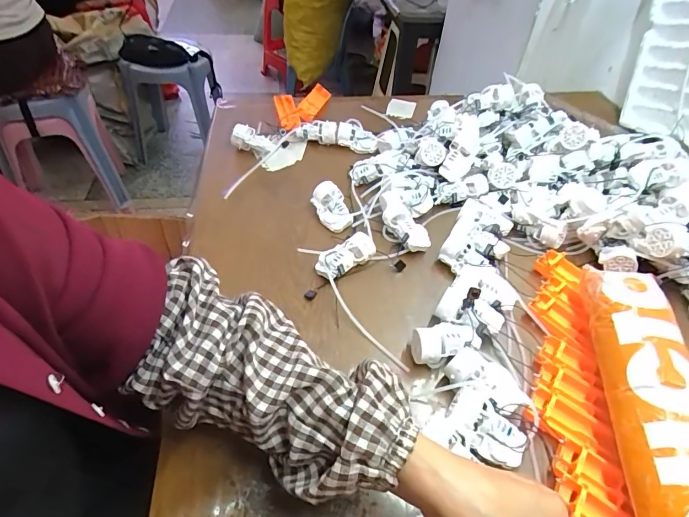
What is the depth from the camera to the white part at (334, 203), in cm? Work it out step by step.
Edges: (319, 183), (342, 231)
True span across the line of sight ≈ 7.2 cm
Apparent span = sqrt((342 - 319)^2 + (231 - 183)^2) = 53 px
Focal length ≈ 420 px
Depth = focal length * true span / apparent span = 420 * 7.2 / 53 = 57.1 cm
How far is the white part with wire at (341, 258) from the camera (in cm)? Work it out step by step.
Edges: (316, 272), (372, 240)
True span across the line of sight ≈ 7.9 cm
Apparent span = sqrt((372 - 316)^2 + (272 - 240)^2) = 64 px
Depth = focal length * true span / apparent span = 420 * 7.9 / 64 = 51.8 cm
